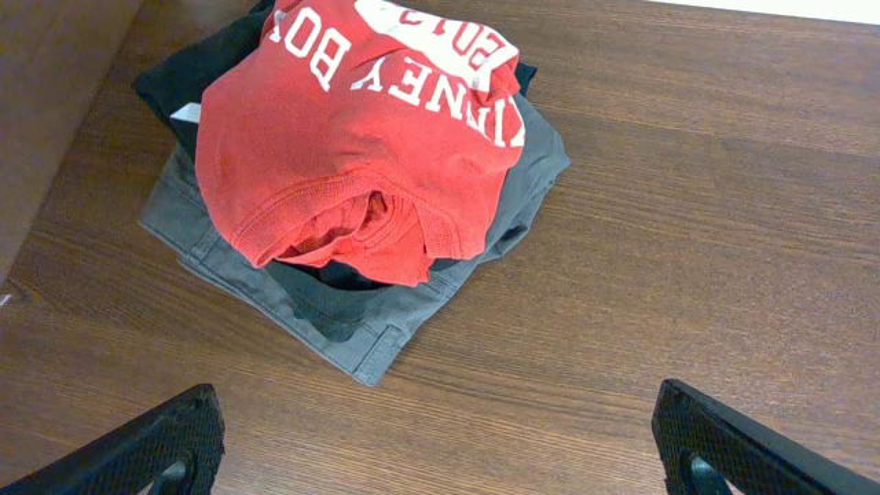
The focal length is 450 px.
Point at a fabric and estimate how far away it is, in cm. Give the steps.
Location: (365, 191)
Edge pixels: (201, 119), (518, 157)
Size in the image = sqrt((518 - 201)^2 + (157 - 119)^2) = 319 px
Actual size ≈ 20.8 cm
Distance = focal length * actual size / size in the image = 450 * 20.8 / 319 = 29.3 cm
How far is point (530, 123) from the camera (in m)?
0.34
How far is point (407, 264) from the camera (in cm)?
29.1
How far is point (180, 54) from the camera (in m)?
0.34
